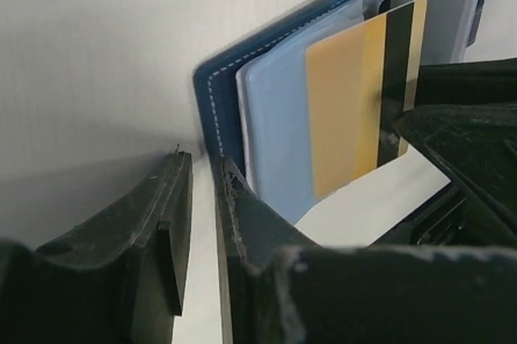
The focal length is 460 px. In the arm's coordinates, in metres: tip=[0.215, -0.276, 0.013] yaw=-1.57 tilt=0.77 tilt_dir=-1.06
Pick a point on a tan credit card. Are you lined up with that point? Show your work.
Tan credit card: at (363, 68)
Spot straight below the gripper: (189, 151)
Error right in the picture: about 0.078 m
Error up in the picture: about 0.011 m
Picture right, in the arm's axes = (cos(yaw), sin(yaw)) = (cos(-1.57), sin(-1.57)) = (0.001, -1.000)
Picture up, in the arm's axes = (-sin(yaw), cos(yaw)) = (1.000, 0.001)
Move = error right * picture right + error up * picture up = 0.078 * (0.001, -1.000) + 0.011 * (1.000, 0.001) = (0.011, -0.078) m
New position = tip + move = (0.215, -0.276) + (0.011, -0.078) = (0.226, -0.354) m
Length of the move = sqrt(0.011^2 + (-0.078)^2) = 0.079 m
Lined up (within 0.02 m)? 0.079 >= 0.02, so no
